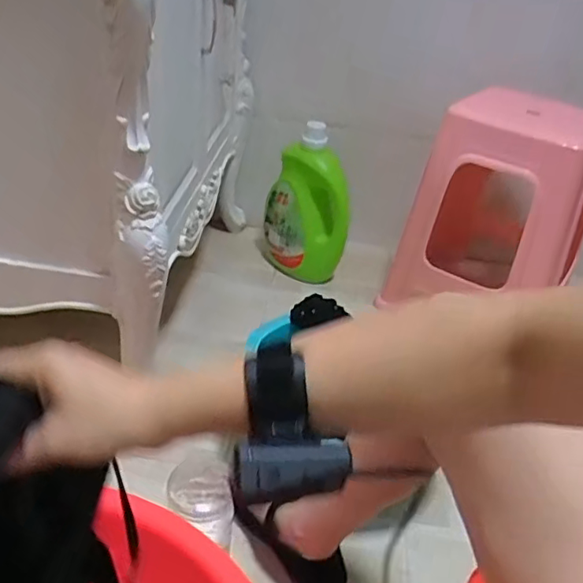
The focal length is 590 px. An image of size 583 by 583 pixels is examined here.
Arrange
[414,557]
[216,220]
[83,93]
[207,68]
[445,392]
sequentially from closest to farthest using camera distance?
1. [445,392]
2. [83,93]
3. [414,557]
4. [207,68]
5. [216,220]

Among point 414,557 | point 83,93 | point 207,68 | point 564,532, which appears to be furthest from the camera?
point 207,68

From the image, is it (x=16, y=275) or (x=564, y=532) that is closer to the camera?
(x=564, y=532)

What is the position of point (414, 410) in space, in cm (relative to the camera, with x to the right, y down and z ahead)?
(7.6, 7.4, 36.5)

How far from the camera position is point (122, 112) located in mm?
722

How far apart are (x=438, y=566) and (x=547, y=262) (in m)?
0.84

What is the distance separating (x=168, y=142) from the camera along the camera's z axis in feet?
3.40

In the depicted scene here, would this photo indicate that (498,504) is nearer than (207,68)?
Yes

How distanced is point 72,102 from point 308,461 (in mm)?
570

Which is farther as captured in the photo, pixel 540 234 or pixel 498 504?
pixel 540 234

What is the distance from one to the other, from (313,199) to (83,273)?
66.8cm

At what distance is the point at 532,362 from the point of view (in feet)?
1.11

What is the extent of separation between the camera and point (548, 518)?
46.7cm

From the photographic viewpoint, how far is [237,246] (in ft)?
5.38

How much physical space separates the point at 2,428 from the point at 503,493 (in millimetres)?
384

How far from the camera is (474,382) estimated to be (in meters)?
0.35

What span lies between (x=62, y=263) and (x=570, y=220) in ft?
3.53

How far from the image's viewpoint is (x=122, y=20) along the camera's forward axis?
0.65 metres

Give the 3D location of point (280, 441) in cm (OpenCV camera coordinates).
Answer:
(-0.6, 8.8, 34.6)

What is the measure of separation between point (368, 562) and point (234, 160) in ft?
3.28

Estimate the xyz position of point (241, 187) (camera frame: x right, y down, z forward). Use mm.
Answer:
(-134, -279, 1577)

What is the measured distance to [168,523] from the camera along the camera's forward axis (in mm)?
674

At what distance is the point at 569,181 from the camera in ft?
3.92
